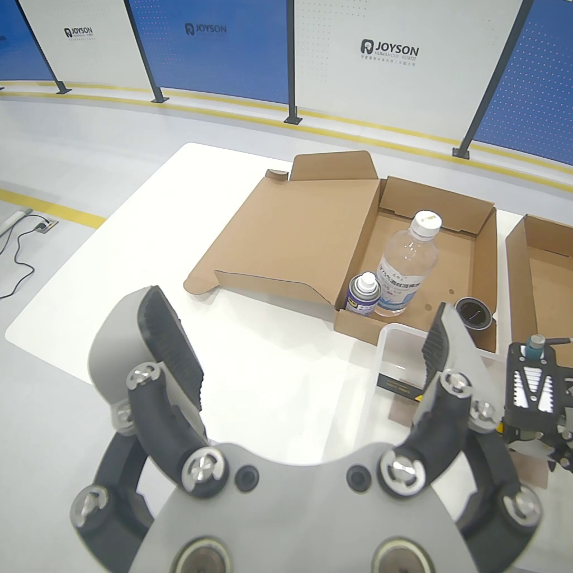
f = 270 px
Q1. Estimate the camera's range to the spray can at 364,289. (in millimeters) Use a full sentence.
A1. Seen from the camera, the spray can at 364,289 lies at a depth of 340 mm.

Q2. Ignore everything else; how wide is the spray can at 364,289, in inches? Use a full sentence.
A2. To fit around the spray can at 364,289, the fingers should spread 1.6 in.

